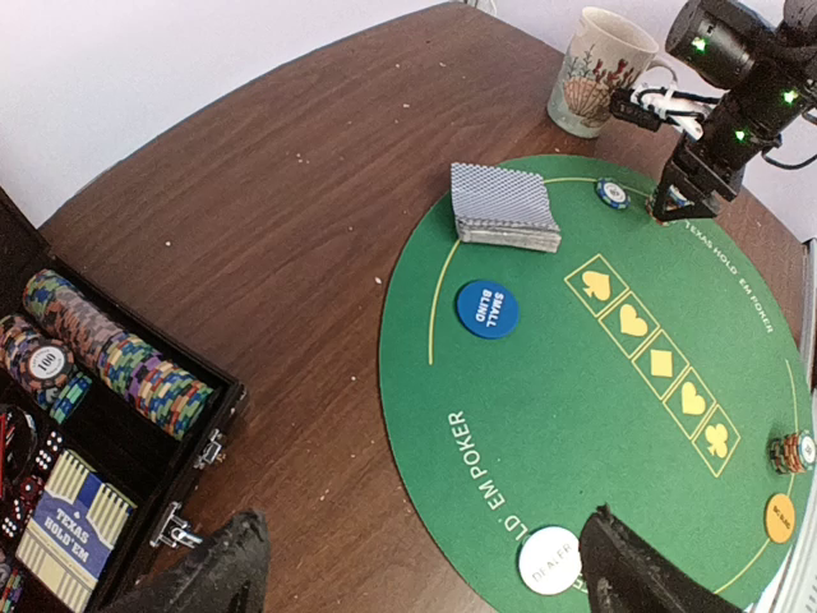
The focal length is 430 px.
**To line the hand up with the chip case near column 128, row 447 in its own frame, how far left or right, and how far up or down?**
left: 0.195 m; down: 0.086 m

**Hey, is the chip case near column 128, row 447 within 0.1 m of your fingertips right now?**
no

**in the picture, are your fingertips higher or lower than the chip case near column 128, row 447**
lower

